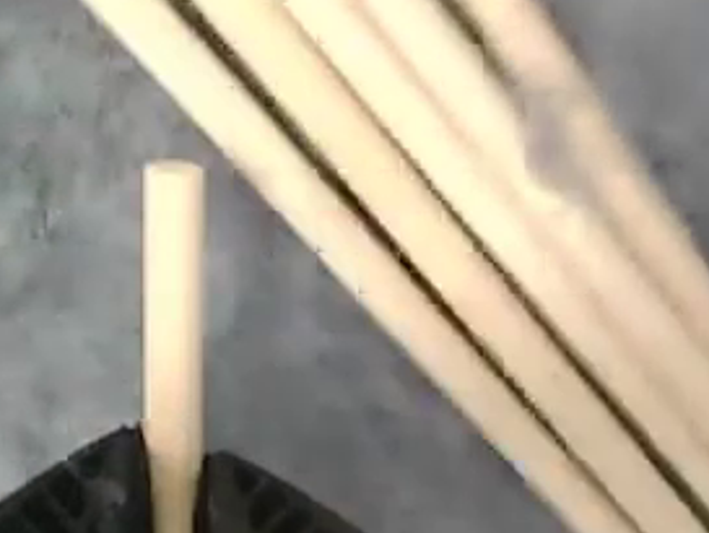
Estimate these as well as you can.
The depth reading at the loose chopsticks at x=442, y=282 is 139 mm.
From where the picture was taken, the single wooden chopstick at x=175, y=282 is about 131 mm away.
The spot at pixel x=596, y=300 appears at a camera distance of 144 mm.
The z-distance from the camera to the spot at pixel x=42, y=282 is 135 mm.
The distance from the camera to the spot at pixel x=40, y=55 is 126 mm.
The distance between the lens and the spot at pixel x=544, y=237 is 140 mm.
